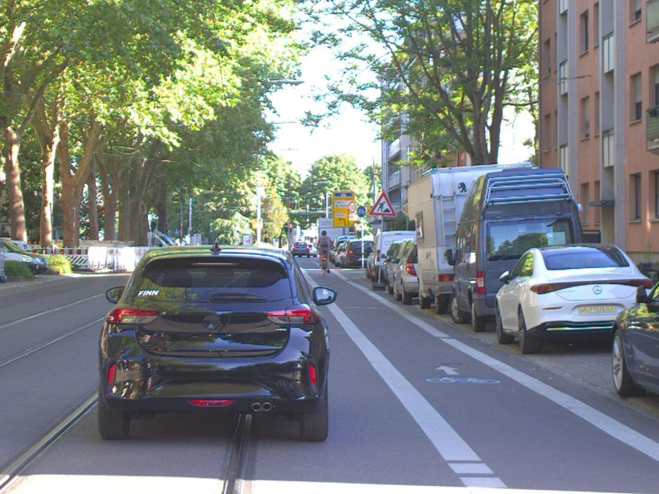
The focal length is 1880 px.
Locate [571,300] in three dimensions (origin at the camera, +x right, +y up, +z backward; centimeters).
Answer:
(319, -70, -2484)

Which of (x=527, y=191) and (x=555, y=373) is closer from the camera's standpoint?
(x=555, y=373)

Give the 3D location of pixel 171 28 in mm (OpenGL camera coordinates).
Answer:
(-5596, 7730, -66861)

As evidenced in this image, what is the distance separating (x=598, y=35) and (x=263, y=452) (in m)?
52.8

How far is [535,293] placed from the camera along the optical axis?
25.8 m

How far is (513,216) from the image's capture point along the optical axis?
31655 mm

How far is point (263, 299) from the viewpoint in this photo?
517 inches

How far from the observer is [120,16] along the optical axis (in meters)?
56.8

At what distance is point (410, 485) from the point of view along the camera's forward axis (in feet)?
38.1

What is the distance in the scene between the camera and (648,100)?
55.7 m

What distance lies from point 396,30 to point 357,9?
29.0ft

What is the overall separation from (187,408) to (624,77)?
47398mm

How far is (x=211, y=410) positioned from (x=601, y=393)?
23.6 feet

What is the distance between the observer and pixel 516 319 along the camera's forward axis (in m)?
28.1

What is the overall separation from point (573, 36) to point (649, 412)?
5461cm

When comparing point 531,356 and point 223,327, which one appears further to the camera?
point 531,356

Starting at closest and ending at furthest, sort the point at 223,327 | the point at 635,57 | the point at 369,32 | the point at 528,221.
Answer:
1. the point at 223,327
2. the point at 528,221
3. the point at 635,57
4. the point at 369,32

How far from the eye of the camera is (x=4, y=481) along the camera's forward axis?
1175cm

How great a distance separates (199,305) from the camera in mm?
13112

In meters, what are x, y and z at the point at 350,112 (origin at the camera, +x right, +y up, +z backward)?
(0.78, 4.91, -69.61)

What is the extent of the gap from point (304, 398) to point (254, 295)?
31.4 inches

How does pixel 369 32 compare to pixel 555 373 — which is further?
pixel 369 32

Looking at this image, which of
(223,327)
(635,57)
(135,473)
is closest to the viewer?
(135,473)
